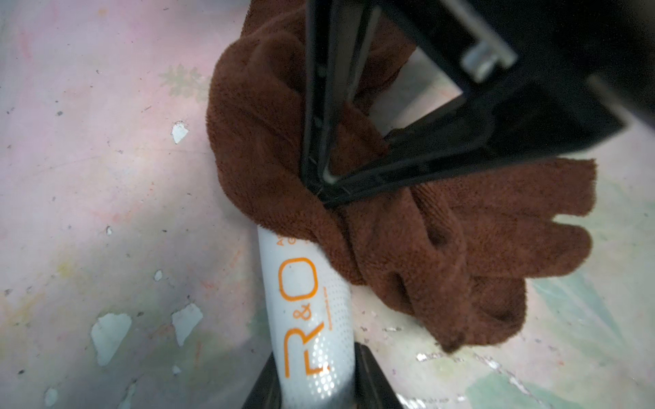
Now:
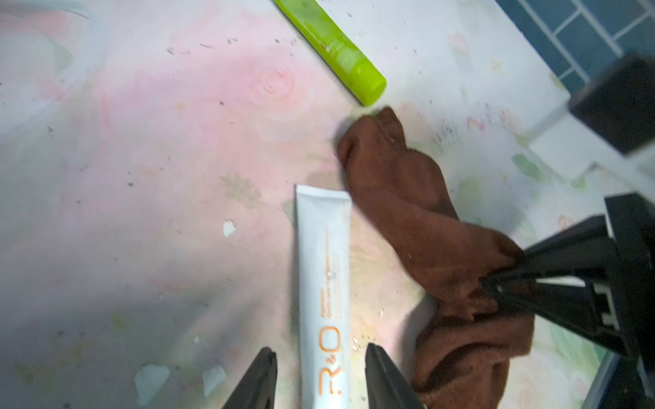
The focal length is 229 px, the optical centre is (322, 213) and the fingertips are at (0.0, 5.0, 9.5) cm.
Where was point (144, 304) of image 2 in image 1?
[90, 243]
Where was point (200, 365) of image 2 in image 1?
[167, 306]
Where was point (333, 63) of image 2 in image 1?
out of view
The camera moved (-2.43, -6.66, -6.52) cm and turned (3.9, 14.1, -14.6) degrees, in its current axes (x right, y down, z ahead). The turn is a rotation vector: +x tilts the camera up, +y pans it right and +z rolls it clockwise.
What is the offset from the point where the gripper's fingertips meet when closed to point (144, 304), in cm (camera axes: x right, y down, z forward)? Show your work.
Same point in image 1: (90, 243)
Lens distortion: small
Without the rotation = (90, 243) rotated by (-3.9, -14.1, 14.6) degrees = (-70, 182)
Parallax in x = -70 - 144 = -214 px
Pixels from centre = -70 - 322 = -392 px
Depth = (focal length * move right - pixels from centre * move ahead) / parallax = (229 * (-2.43) - (-392) * (-6.52)) / (-214) = (-556.47 - 2555.84) / (-214) = -3112.31 / (-214) = 14.5 cm
Right of the camera ~ -11.2 cm
Down from the camera ~ 5.4 cm
Offset = (right, down, depth) - fingertips = (-11.2, 5.4, 14.5) - (0.0, 5.0, 9.5) = (-11.2, 0.4, 5.0) cm
Between the fingers? no
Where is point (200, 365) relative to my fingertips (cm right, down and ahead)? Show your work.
Same point in image 1: (167, 306)
Lens distortion: small
Without the rotation = (167, 306) rotated by (-3.9, -14.1, 14.6) degrees = (30, 288)
Parallax in x = 30 - 200 = -170 px
Pixels from centre = 30 - 322 = -292 px
Depth = (focal length * move right - pixels from centre * move ahead) / parallax = (229 * (-2.43) - (-292) * (-6.52)) / (-170) = (-556.47 - 1903.84) / (-170) = -2460.31 / (-170) = 14.5 cm
Right of the camera ~ -7.7 cm
Down from the camera ~ 9.0 cm
Offset = (right, down, depth) - fingertips = (-7.7, 9.0, 14.5) - (0.0, 5.0, 9.5) = (-7.7, 4.0, 5.0) cm
Between the fingers? no
